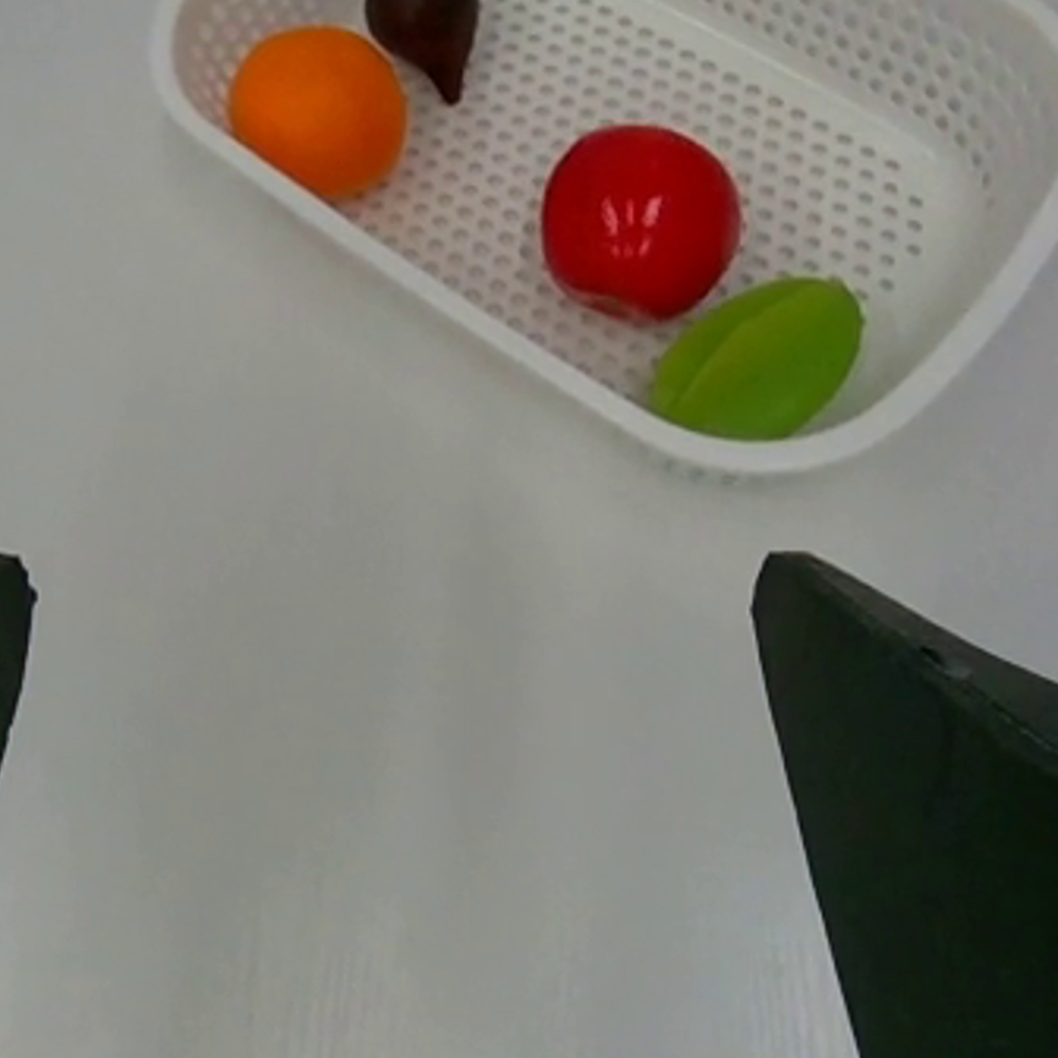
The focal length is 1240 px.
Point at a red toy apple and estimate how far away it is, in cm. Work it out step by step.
Pixel: (640, 221)
Edge pixels: (543, 221), (741, 221)
Apparent size = 741 − 543 = 198 px
Real size ≈ 7.6 cm
Distance = focal length × real size / apparent size = 1240 × 7.6 / 198 = 47.6 cm
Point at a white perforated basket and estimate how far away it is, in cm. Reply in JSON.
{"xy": [905, 114], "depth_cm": 53.5}
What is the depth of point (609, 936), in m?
0.428
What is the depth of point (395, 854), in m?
0.449
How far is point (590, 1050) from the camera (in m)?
0.414
